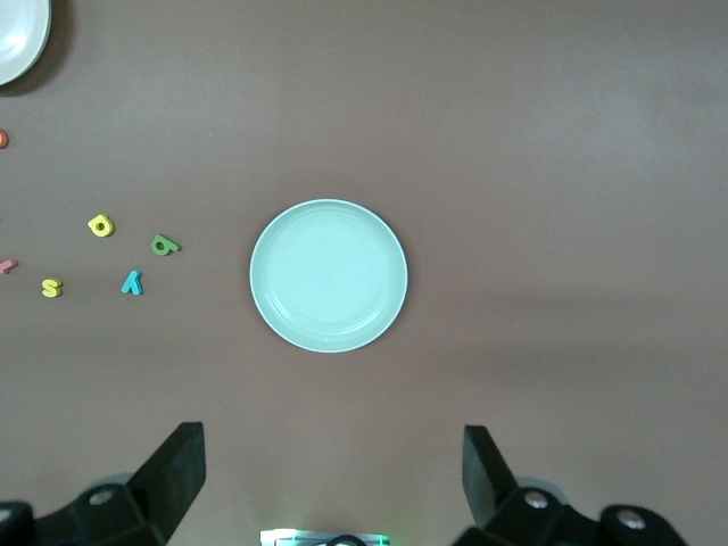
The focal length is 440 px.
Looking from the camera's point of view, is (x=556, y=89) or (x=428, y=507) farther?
(x=428, y=507)

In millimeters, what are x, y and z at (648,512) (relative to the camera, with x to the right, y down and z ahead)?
(63, 53, 98)

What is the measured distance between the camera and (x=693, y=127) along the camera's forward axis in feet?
1.755

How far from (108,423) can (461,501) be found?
52.4 cm

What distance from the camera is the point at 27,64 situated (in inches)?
20.04

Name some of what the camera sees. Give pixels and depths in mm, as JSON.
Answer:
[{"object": "yellow round-bowled letter", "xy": [100, 225], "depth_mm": 566}, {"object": "dark green letter", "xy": [165, 243], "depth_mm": 567}, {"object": "green plate", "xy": [328, 275], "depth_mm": 575}]

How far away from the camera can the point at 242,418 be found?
2.042ft

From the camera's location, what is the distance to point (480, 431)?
0.450 ft

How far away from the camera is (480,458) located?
0.124 metres

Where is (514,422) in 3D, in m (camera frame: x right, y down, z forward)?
(0.208, 0.208, 0.617)

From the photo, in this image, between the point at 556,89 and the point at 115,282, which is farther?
the point at 115,282

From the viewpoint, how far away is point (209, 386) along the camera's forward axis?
2.011 feet

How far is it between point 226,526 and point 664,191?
2.527ft

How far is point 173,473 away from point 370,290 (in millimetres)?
457

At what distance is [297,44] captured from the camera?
520 millimetres

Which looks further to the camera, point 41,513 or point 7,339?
point 41,513

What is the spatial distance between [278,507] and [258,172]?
0.487 metres

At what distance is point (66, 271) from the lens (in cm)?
58.1
